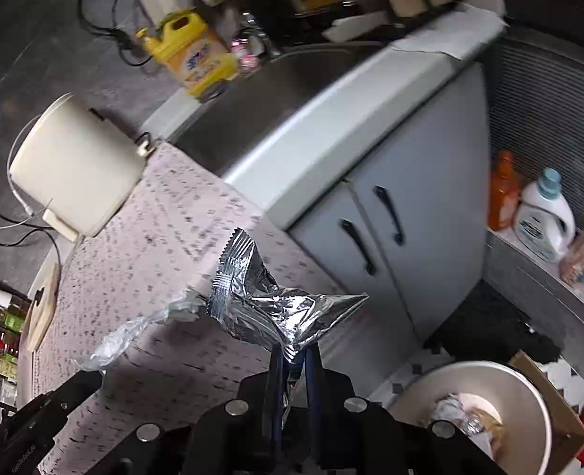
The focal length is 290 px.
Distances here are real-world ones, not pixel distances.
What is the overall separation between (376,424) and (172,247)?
286 millimetres

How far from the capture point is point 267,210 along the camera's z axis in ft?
0.848

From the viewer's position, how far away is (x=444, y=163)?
0.391 meters

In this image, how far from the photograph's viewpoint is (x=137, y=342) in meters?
0.244

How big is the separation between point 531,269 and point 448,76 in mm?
598

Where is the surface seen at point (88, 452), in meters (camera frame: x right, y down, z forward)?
(-0.308, 0.304, 0.259)

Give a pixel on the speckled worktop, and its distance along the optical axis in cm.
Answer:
(159, 283), 28.0 cm

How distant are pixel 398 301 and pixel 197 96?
0.647 metres

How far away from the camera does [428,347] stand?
90.4 centimetres

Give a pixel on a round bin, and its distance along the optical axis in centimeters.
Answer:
[523, 406], 23.9 centimeters

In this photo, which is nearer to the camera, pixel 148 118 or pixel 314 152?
pixel 314 152

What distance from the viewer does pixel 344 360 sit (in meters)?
0.549

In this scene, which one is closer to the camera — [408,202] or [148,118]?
[408,202]

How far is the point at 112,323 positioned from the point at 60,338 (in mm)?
246

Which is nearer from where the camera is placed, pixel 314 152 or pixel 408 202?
pixel 314 152

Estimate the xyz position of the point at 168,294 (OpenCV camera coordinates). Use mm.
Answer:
(-120, 53, 262)

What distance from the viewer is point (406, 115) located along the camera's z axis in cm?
29.8

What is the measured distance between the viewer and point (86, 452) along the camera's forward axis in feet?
0.838

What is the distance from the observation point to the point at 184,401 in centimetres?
31.3
